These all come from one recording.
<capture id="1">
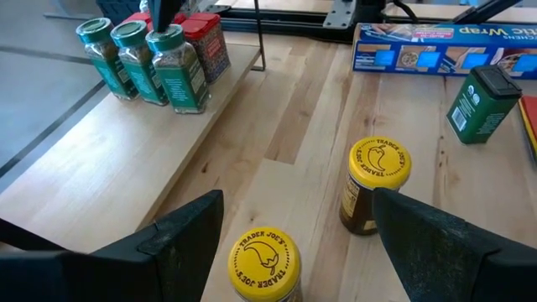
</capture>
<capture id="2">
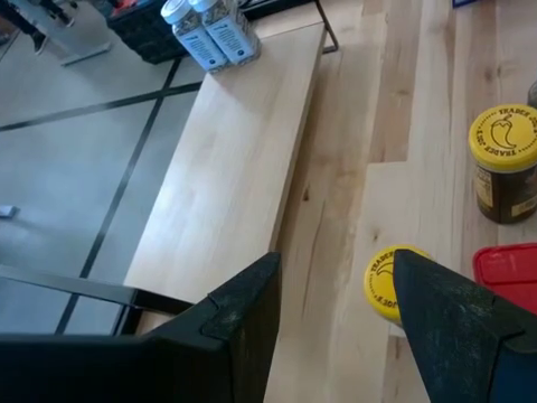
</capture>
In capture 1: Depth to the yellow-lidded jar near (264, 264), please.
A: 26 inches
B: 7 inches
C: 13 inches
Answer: B: 7 inches
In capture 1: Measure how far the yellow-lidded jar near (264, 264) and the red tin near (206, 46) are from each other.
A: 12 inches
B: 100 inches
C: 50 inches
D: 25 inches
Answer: A: 12 inches
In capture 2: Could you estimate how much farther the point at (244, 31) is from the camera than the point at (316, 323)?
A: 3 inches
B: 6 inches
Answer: B: 6 inches
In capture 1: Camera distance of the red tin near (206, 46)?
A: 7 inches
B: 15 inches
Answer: B: 15 inches
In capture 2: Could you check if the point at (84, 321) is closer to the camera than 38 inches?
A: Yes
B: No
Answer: B: No
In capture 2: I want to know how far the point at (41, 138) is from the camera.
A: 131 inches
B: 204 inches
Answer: A: 131 inches
